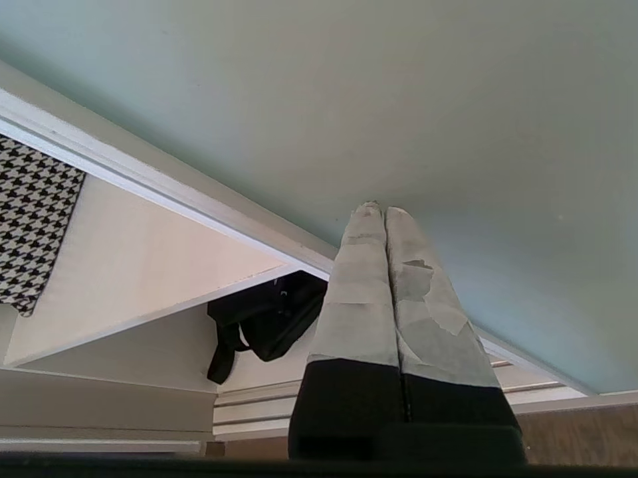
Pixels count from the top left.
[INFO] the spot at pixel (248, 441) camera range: 1044 mm
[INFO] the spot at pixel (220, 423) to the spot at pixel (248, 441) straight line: 79 mm
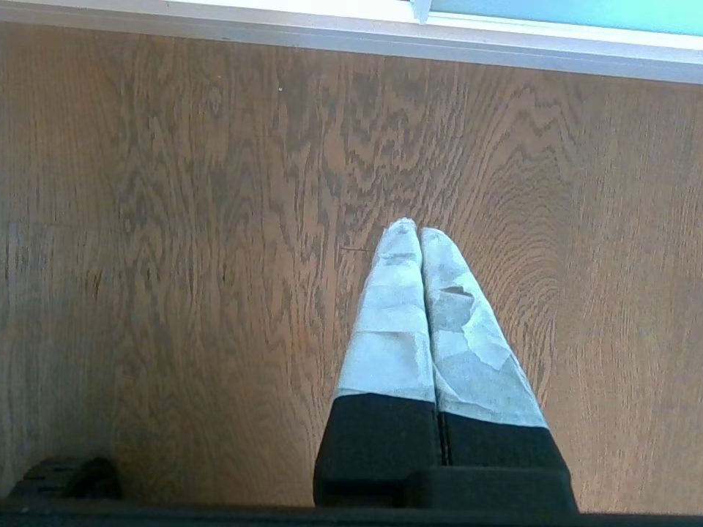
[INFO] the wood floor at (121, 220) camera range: 570 mm
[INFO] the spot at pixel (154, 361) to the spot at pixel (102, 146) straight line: 264 mm
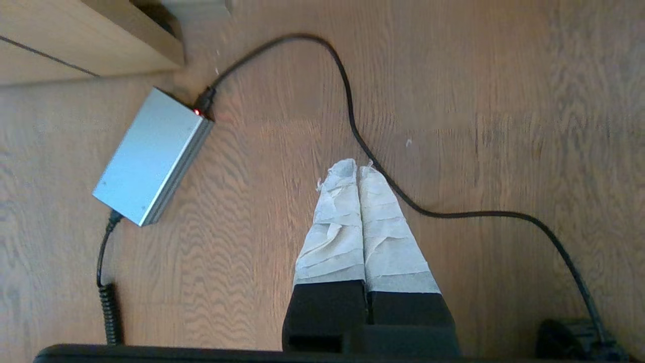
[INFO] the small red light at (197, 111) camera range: 555 mm
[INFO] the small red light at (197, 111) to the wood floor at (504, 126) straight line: 534 mm
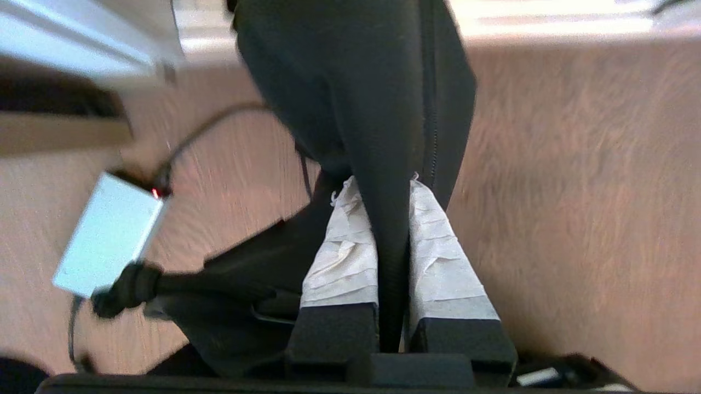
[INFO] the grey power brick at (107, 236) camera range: 594 mm
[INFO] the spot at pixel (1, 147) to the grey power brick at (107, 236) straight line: 294 mm
